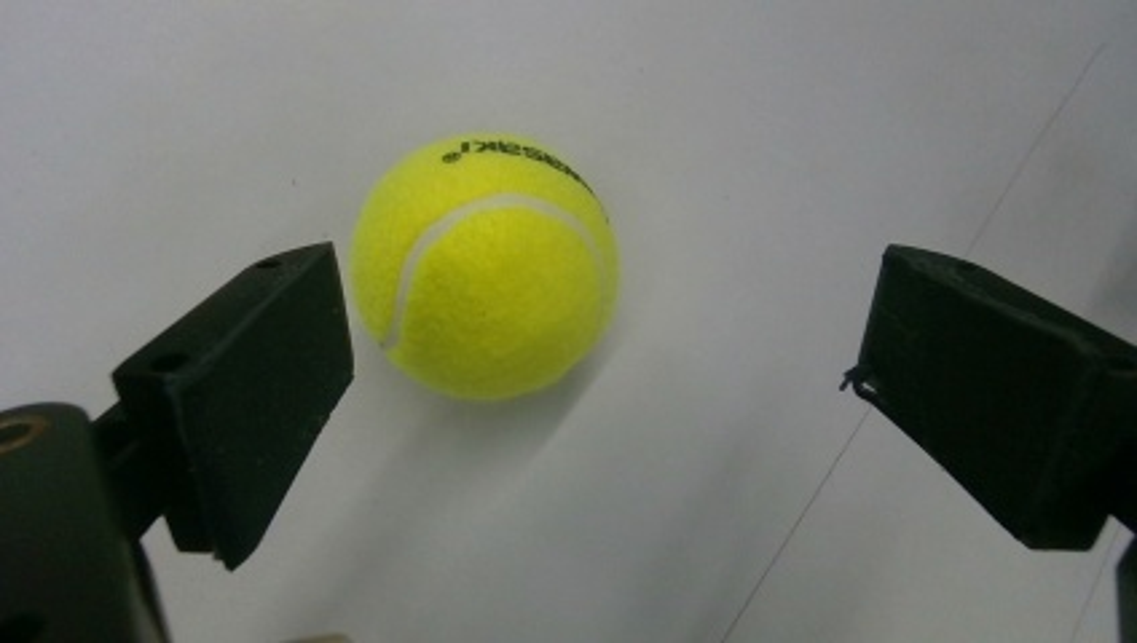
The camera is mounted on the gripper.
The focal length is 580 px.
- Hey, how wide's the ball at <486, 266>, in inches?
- 2.5 inches
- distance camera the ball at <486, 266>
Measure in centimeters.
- 12.0 centimeters
